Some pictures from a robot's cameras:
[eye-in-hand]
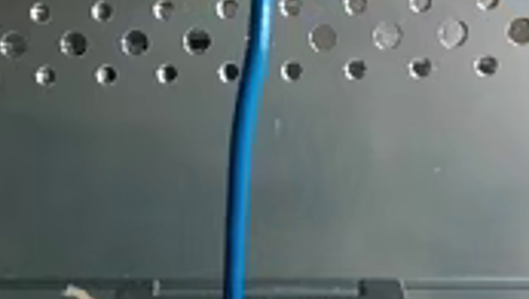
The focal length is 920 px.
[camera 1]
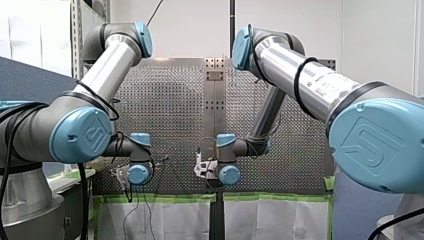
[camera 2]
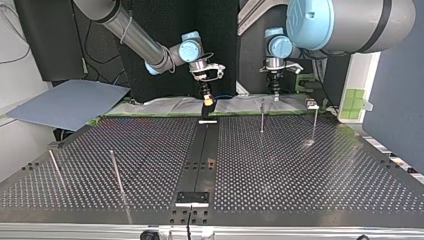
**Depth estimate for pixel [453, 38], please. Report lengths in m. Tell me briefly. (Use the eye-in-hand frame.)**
About 0.291 m from the camera.

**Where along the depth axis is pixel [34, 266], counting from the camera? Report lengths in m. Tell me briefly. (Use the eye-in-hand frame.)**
Close to 0.309 m.

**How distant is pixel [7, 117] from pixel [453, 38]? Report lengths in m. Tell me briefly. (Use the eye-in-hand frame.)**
Best guess: 0.146 m.

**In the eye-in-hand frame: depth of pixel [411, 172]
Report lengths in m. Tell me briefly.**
The depth is 0.295 m.

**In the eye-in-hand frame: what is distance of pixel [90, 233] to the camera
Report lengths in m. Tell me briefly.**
It's about 0.306 m away.

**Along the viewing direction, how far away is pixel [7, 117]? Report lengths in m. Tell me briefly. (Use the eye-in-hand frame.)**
0.303 m.

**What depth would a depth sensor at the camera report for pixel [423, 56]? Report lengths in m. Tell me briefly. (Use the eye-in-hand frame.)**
Looks like 0.290 m.

